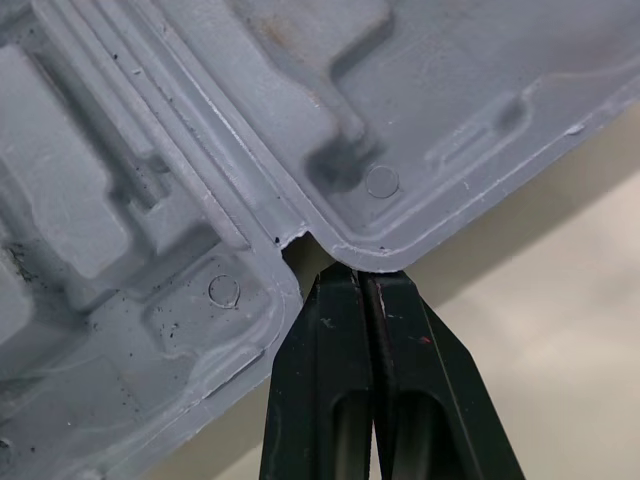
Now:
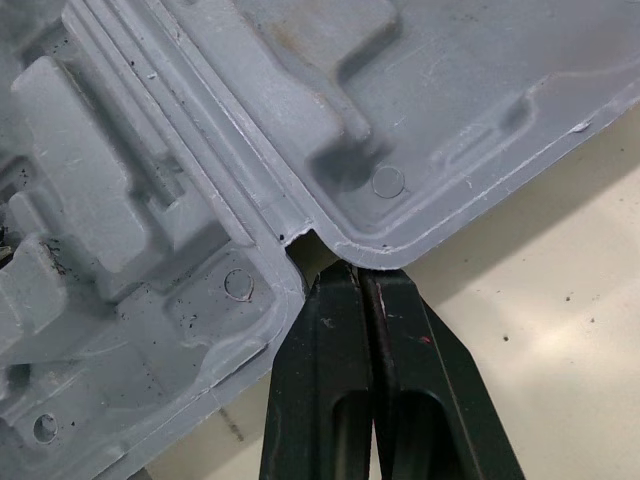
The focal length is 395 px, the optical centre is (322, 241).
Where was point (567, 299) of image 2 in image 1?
hidden
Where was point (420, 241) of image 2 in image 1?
moved
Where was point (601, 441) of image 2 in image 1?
out of view
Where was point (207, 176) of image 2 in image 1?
moved
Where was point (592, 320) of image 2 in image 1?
hidden
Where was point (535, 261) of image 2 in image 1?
hidden
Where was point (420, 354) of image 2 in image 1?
on the gripper
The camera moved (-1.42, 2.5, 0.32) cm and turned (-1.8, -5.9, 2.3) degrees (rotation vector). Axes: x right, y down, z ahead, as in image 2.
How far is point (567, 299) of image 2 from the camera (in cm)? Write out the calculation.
Match in image 1: hidden, so can't triangulate
Estimated depth ~ 11.6 cm
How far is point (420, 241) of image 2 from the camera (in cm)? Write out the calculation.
Match in image 1: it moved, so can't triangulate
Estimated depth ~ 7.8 cm
